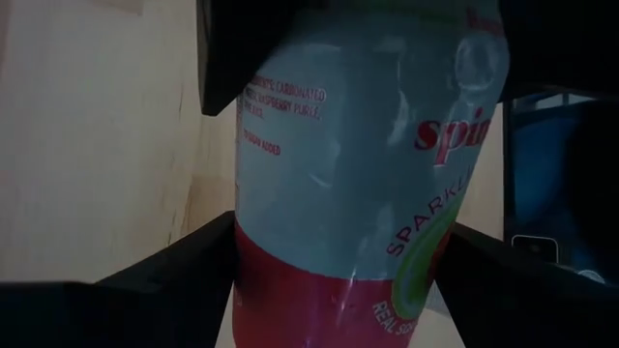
Give me the direct distance from the surface at (512,94) to the surface at (129,246). A rough figure will do.

209 millimetres

How far is the surface at (129,246) from where the picture was taken? A rough figure will do.

192 millimetres

Please tell me whether the surface at (71,137) or the surface at (512,94) is farther from the camera.

the surface at (71,137)

Give me the range from the camera to the surface at (411,117). A rough figure will do.

60 millimetres

How far back from the lens is the surface at (515,176)? A rough figure will do.

360 millimetres

How much distance separates the camera from the surface at (260,72)? A rough figure will do.

65 millimetres

depth from camera for the surface at (449,201)
A rough figure will do.

71 millimetres

